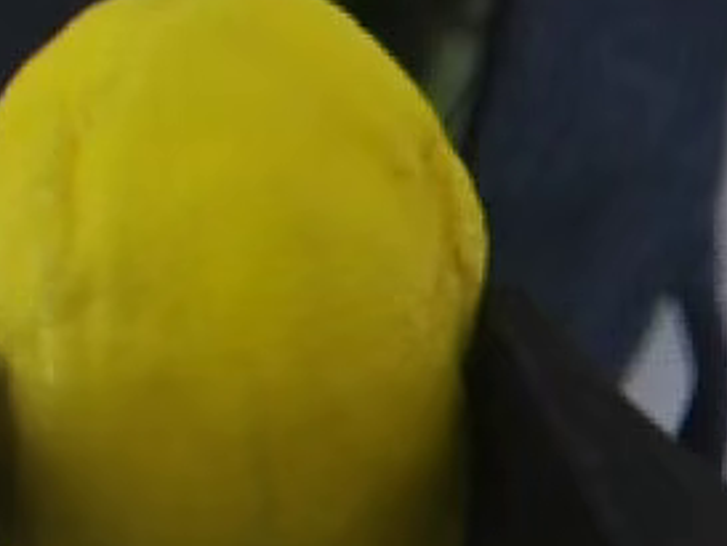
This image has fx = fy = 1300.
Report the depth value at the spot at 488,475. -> About 10.8 cm
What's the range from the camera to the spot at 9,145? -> About 10.3 cm
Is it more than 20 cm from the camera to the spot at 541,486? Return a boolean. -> False
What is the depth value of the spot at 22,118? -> About 10.4 cm
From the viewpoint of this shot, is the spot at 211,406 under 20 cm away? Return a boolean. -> True
